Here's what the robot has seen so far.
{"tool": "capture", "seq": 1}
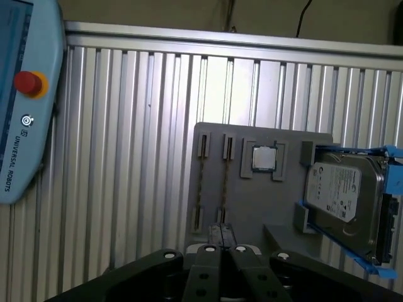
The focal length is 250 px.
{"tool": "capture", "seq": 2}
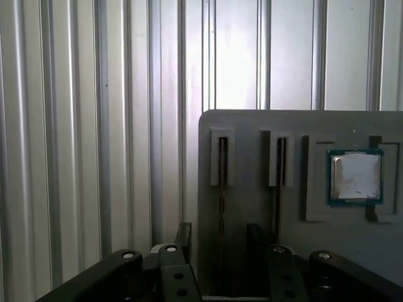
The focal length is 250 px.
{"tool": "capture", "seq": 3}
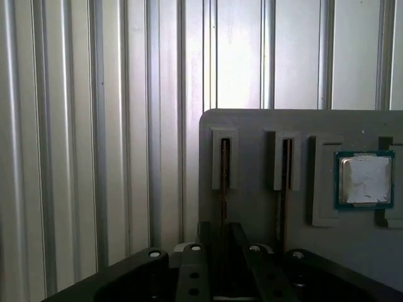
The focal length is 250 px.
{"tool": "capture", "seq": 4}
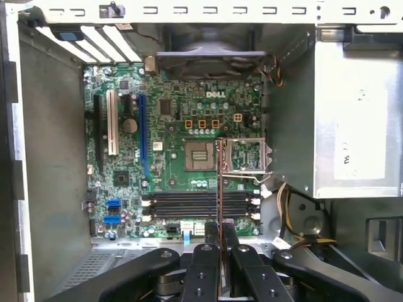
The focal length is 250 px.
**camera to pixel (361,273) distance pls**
0.262 meters.

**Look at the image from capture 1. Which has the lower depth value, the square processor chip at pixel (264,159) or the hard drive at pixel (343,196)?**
The hard drive.

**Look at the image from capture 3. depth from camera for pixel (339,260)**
0.168 meters.

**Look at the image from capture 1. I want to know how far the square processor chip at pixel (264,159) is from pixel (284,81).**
0.121 meters.

